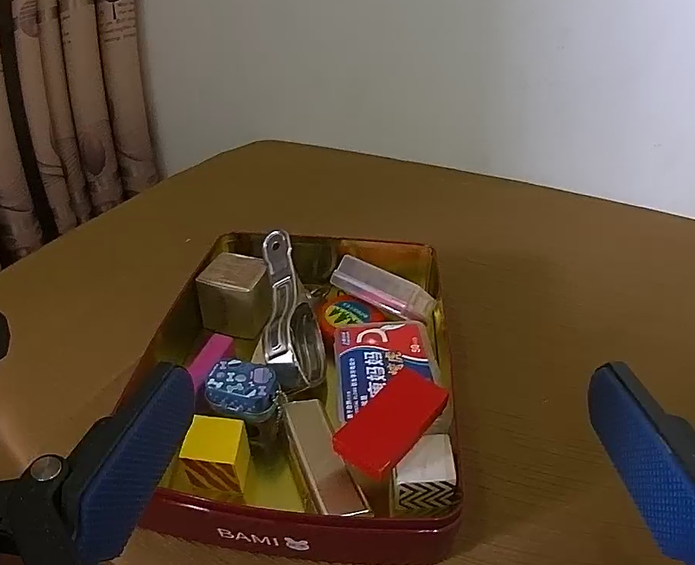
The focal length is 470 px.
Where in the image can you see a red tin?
[319, 534]

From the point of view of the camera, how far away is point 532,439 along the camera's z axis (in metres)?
0.291

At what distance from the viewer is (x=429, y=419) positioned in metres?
0.216

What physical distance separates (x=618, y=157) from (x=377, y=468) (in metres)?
0.536

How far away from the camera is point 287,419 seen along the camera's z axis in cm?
23.2

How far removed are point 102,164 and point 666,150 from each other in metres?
1.007

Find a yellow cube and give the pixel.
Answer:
[213, 450]

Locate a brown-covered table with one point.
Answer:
[625,322]

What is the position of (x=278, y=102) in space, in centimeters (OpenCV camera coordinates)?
(-12.0, -29.8, 74.4)

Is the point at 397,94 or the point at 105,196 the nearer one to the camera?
the point at 397,94

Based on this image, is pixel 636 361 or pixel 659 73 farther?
pixel 659 73

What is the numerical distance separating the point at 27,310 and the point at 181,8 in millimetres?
615

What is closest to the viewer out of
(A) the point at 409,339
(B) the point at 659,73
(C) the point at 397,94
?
(A) the point at 409,339

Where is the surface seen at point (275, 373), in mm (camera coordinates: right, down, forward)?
(-37, 47, 236)

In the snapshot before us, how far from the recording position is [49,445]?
0.305 metres

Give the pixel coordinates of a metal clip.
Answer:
(288, 322)

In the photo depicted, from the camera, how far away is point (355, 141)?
712 millimetres

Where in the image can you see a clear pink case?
(384, 285)

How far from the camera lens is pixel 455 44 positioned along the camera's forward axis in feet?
1.812

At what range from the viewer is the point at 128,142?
89.9cm

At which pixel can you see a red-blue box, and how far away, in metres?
(384, 360), 0.258 metres

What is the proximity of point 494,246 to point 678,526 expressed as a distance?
0.432 m

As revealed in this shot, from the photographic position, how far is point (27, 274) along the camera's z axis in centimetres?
49.4
